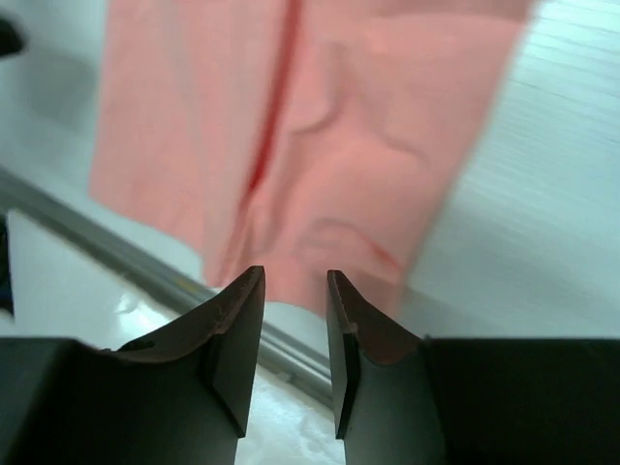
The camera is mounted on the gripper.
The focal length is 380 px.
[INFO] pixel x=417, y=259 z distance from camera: 18.4 cm
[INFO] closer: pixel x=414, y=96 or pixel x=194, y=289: Pixel x=414, y=96
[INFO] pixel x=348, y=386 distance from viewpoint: 7.2 cm
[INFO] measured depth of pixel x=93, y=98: 25.2 cm
